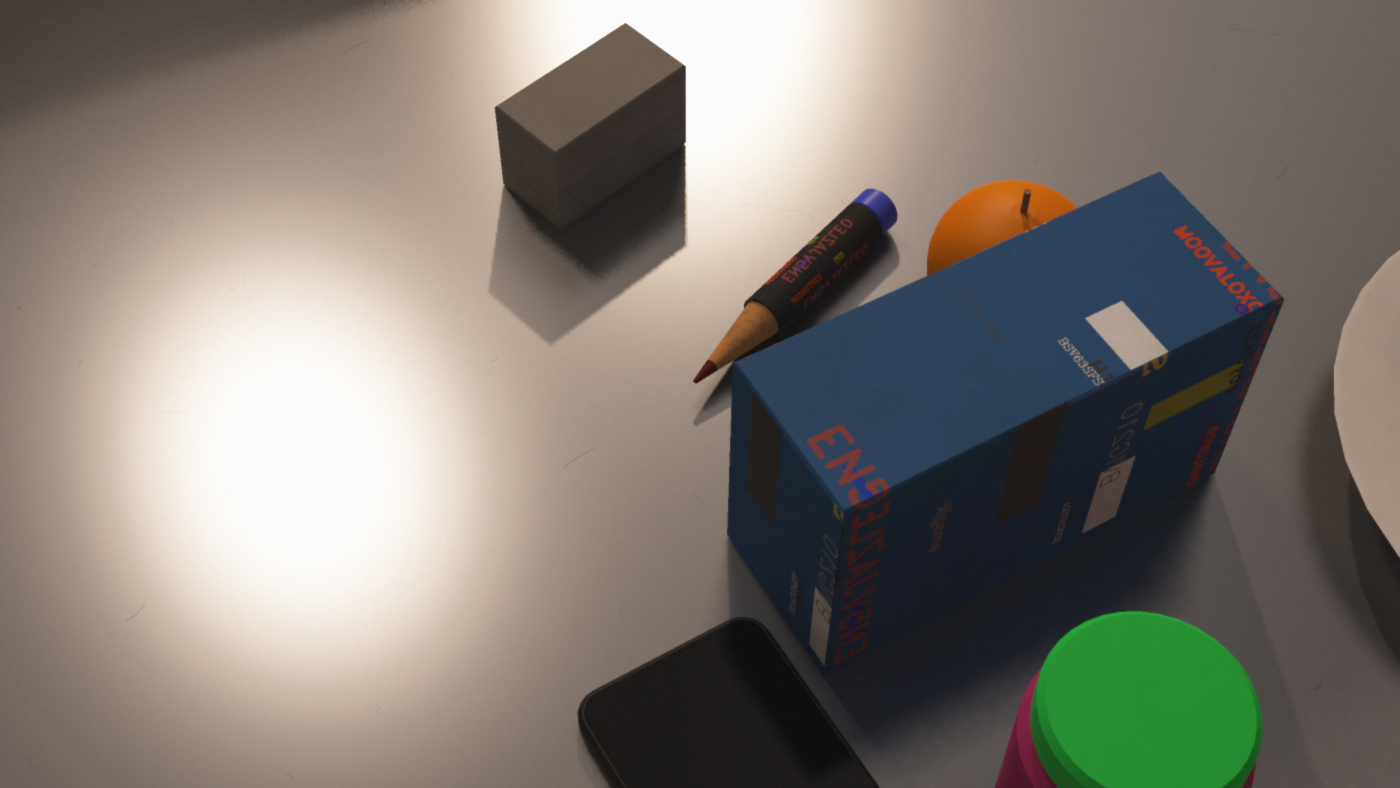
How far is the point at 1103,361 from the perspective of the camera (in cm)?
55.6

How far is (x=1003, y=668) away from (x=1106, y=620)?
0.114 m

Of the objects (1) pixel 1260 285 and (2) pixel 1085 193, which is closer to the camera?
(1) pixel 1260 285

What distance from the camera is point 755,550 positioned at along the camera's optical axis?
0.610 meters

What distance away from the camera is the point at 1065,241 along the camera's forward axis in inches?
22.98

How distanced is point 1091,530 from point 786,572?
0.363 feet

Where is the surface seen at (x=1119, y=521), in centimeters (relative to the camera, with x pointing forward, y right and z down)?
(63.4, 14.2, 4.3)

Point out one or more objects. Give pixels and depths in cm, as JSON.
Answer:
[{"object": "box", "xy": [990, 415], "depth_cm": 54.4}]

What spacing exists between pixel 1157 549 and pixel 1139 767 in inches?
6.81

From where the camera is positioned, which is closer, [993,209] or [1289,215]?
[993,209]

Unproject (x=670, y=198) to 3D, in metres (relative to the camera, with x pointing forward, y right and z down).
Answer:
(0.724, -0.011, -0.075)

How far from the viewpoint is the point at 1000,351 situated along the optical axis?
1.829ft

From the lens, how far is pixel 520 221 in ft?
2.349

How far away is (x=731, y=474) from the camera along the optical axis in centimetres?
60.0

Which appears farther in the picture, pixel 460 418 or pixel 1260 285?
pixel 460 418

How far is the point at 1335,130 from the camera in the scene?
74.8 centimetres

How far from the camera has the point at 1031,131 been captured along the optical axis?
746 millimetres

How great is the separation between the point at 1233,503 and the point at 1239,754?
0.185m
